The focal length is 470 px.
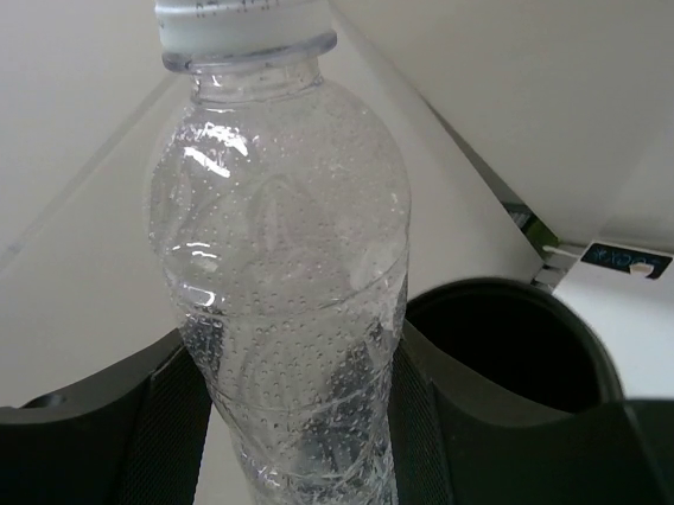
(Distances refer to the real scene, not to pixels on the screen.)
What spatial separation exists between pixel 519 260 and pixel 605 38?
419 millimetres

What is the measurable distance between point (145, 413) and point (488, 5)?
0.447m

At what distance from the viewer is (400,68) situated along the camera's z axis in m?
0.590

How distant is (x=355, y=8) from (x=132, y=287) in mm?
410

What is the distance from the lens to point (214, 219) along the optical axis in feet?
0.310

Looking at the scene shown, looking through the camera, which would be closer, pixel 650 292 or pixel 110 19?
pixel 110 19

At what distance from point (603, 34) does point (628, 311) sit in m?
0.323

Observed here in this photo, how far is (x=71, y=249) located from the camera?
19.21 inches

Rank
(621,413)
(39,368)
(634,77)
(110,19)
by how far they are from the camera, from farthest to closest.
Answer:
(39,368)
(110,19)
(634,77)
(621,413)

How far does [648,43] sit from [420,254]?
367mm

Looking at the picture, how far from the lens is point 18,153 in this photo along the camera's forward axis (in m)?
0.453

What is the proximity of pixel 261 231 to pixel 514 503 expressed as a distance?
64 mm

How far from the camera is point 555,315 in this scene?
0.920ft

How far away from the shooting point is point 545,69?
435 millimetres

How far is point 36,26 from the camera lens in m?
0.437

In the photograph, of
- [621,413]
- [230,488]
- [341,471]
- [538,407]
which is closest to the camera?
[621,413]

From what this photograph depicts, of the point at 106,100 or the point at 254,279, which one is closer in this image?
the point at 254,279

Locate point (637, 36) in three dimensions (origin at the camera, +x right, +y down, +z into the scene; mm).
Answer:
(220, -158, 349)

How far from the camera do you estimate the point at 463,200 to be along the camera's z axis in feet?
2.211

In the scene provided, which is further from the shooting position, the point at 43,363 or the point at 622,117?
the point at 43,363

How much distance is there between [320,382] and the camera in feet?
0.347

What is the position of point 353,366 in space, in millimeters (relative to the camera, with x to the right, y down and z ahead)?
(4, 27, 108)

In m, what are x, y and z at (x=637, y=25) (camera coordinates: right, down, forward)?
(0.216, -0.163, 0.343)
